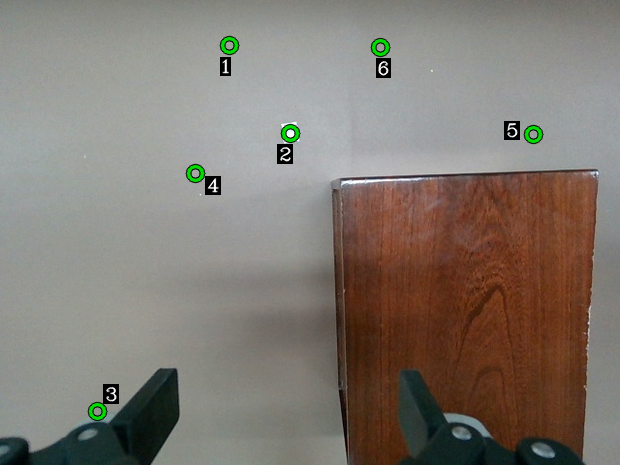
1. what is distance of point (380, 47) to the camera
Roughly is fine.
The depth is 553 millimetres.
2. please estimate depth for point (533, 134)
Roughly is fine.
The depth is 569 millimetres.
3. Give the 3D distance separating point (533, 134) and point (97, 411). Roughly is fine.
About 830 millimetres, straight-line.
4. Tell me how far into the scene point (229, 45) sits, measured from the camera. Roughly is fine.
552 millimetres from the camera.
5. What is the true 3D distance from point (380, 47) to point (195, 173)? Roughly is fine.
They're about 336 millimetres apart.
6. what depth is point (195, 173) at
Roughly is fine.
Close to 575 millimetres.
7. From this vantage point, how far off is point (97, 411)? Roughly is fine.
I'd say 622 millimetres.
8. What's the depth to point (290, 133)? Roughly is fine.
568 millimetres, roughly.
